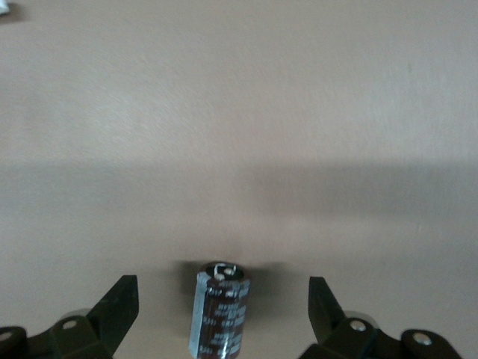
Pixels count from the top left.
Input: From the tips of the fingers, how far is it to the dark brown cylindrical capacitor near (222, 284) (mm)?
Output: 20
